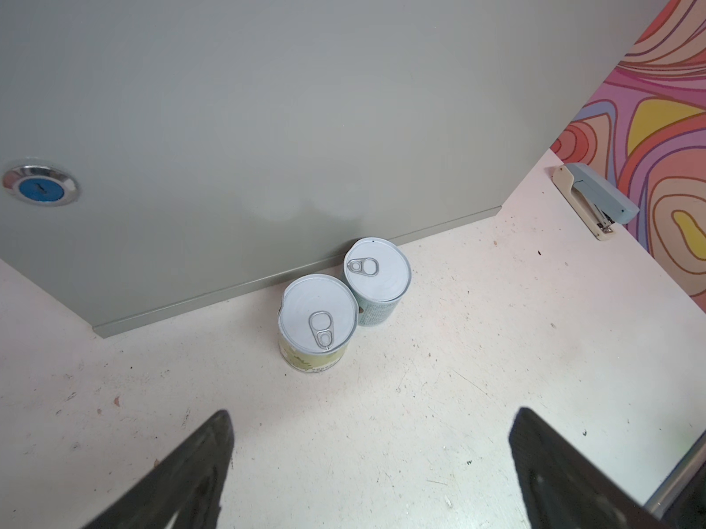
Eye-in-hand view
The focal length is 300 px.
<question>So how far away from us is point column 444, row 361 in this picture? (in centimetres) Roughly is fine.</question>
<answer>34 centimetres.</answer>
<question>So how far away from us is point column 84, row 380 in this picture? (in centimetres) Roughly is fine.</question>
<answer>27 centimetres.</answer>
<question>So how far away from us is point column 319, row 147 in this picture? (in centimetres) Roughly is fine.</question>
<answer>22 centimetres.</answer>
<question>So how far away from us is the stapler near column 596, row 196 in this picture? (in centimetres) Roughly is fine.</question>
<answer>50 centimetres.</answer>
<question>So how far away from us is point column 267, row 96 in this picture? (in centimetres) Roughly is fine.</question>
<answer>17 centimetres.</answer>
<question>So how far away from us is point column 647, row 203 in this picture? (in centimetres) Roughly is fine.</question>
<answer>55 centimetres.</answer>
